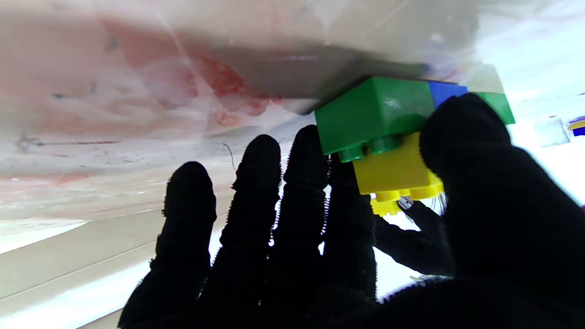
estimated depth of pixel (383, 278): 65 centimetres.
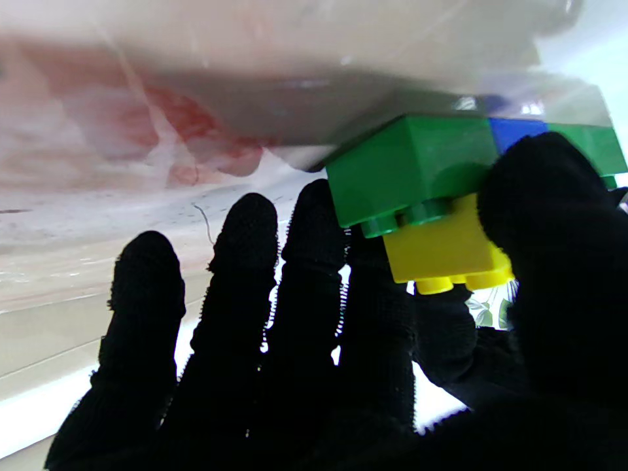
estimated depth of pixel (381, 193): 9 centimetres.
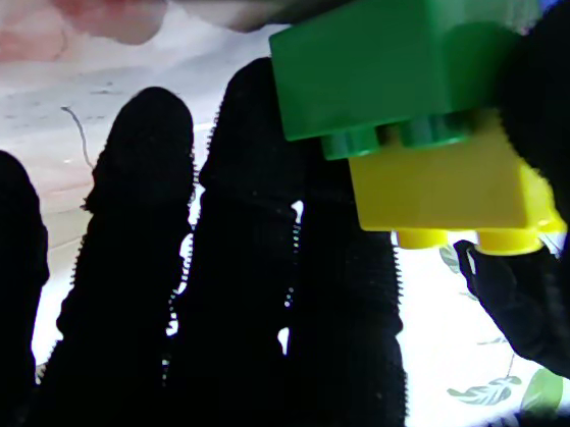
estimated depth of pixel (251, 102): 10 centimetres.
